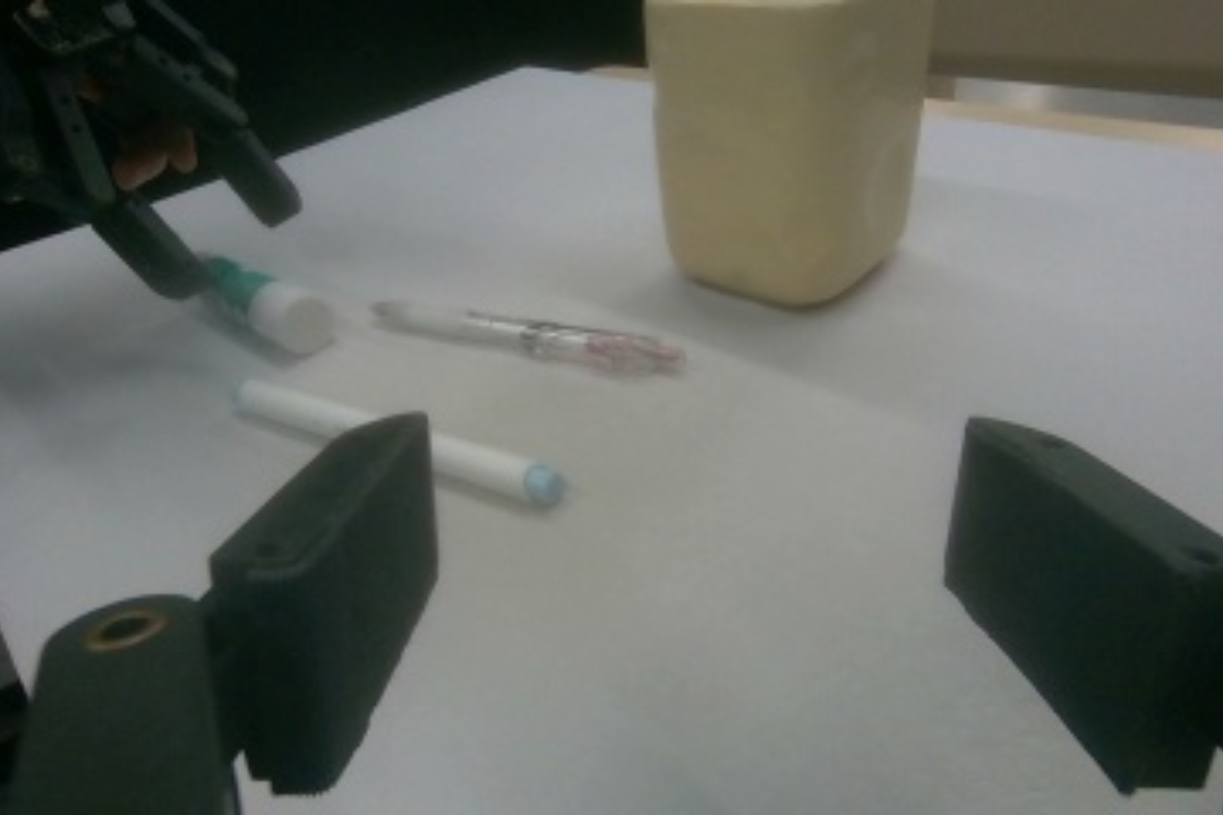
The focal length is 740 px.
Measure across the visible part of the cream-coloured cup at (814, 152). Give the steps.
Real span: about 9.7 cm
Endpoints: (660, 152), (915, 152)
Span in pixels = 915 - 660 = 255 px
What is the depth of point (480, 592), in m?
0.20
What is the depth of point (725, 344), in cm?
28.3
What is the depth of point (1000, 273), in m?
0.30
